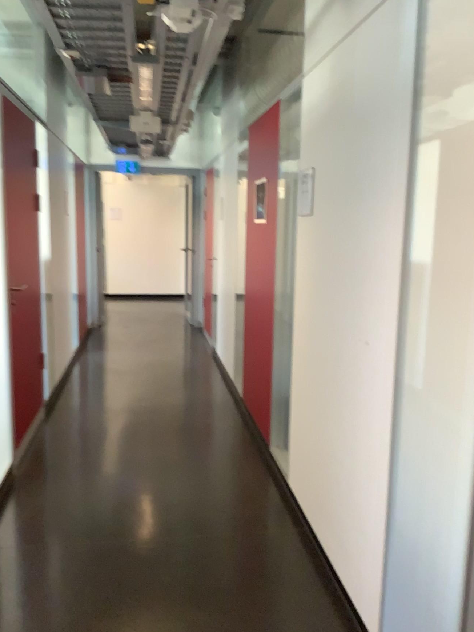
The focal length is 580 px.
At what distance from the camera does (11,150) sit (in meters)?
3.25

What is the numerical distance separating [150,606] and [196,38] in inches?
101

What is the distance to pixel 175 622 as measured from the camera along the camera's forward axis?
2139 mm

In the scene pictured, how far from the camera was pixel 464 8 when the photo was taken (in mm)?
1392

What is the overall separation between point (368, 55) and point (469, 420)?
4.21ft

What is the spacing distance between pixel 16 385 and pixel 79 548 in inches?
45.9

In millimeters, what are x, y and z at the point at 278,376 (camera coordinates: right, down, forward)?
(233, 340, 3263)

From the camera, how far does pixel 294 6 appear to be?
2899mm

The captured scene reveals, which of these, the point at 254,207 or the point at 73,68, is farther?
the point at 254,207

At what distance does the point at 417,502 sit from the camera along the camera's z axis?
64.3 inches

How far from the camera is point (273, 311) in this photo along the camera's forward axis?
11.4ft

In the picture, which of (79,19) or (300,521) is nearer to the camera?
(79,19)

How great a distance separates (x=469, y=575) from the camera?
4.41 ft

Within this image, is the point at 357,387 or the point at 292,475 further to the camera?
the point at 292,475

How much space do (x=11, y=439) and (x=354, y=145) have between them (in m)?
2.45

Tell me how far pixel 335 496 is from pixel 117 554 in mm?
994

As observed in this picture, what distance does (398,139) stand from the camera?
5.67ft

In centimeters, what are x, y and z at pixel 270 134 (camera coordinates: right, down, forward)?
(21, -115, 369)

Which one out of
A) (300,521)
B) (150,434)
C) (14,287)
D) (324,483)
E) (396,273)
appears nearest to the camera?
(396,273)

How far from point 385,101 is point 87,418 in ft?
10.6

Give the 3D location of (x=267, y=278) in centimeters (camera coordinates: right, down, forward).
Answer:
(20, -24, 371)

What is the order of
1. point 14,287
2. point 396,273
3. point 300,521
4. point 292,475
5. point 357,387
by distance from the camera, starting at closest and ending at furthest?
point 396,273
point 357,387
point 300,521
point 292,475
point 14,287

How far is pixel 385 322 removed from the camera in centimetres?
183
